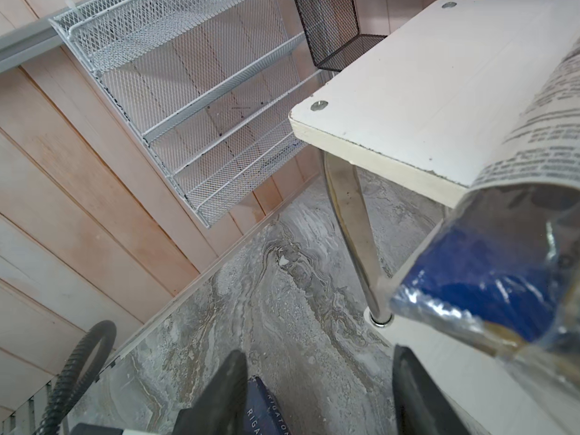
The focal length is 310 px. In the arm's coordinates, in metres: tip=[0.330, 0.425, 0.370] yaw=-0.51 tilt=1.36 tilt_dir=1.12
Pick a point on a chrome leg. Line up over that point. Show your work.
Chrome leg: at (344, 186)
Where the gripper would land: (317, 370)
Gap right in the image: about 0.006 m
Gap up in the image: about 0.153 m
Image right, in the arm's axes = (cos(yaw), sin(yaw)) = (cos(-0.51), sin(-0.51)) = (0.873, -0.488)
Image up, in the arm's axes = (-sin(yaw), cos(yaw)) = (0.488, 0.873)
Move = gap right * image right + gap up * image up = 0.006 * (0.873, -0.488) + 0.153 * (0.488, 0.873) = (0.080, 0.131) m
Target = tip + move = (0.330, 0.425) + (0.080, 0.131) = (0.410, 0.556) m
Distance to move = sqrt(0.080^2 + 0.131^2) = 0.153 m
Lined up already (within 0.02 m)? 0.153 >= 0.02, so no
